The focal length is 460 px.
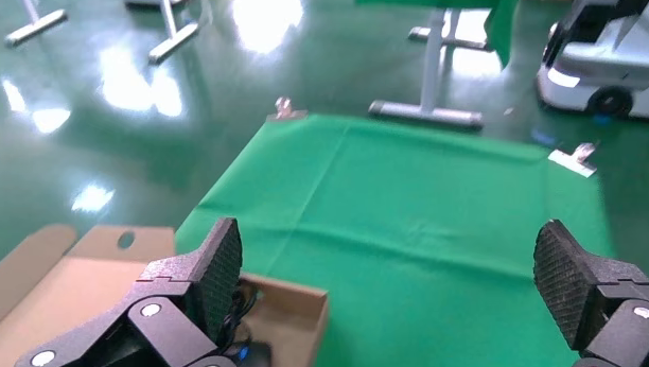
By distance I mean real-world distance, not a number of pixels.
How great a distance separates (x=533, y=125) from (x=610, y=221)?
0.657 meters

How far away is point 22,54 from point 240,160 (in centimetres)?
283.8

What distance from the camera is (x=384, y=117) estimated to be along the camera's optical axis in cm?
225.5

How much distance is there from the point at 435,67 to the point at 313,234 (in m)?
1.583

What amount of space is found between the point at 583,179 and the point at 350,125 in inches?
16.05

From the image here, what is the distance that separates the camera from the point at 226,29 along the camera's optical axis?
126.70 inches

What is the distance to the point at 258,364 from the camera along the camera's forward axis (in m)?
0.479

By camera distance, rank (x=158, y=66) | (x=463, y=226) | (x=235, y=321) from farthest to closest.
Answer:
(x=158, y=66) > (x=463, y=226) > (x=235, y=321)

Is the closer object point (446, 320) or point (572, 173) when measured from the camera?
point (446, 320)

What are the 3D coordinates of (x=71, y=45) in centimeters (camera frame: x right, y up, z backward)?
(-157.0, 86.0, -305.1)

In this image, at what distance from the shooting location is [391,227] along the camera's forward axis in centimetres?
64.5

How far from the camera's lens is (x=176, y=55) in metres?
2.916

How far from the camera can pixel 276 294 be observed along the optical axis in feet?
1.748

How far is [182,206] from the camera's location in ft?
6.123

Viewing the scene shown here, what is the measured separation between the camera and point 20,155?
215.6 cm

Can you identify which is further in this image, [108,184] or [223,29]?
[223,29]

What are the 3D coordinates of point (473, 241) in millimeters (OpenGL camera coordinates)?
(206, -80, -620)

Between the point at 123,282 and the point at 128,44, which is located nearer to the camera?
the point at 123,282

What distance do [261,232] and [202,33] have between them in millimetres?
2822

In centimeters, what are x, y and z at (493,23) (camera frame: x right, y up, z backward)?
(63.7, 59.9, -171.8)

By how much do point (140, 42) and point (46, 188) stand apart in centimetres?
142.0

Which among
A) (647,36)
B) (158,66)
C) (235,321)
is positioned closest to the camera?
(235,321)

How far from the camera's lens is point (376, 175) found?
2.412 ft
